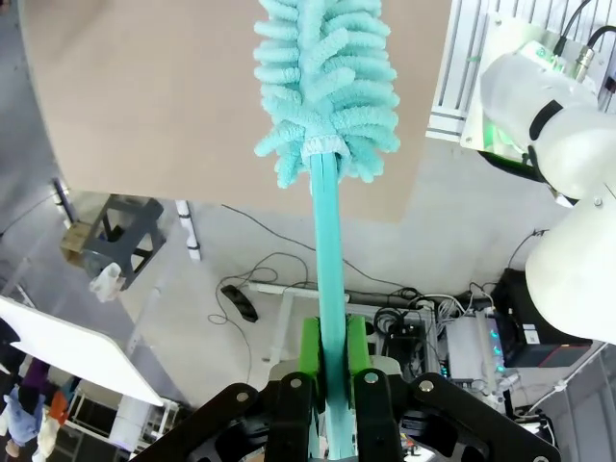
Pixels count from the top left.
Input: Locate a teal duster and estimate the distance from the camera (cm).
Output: (x=326, y=87), 12 centimeters
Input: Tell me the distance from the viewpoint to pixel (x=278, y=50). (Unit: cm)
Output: About 12 centimeters.
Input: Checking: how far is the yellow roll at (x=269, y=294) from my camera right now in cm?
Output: This photo doesn't show any yellow roll.
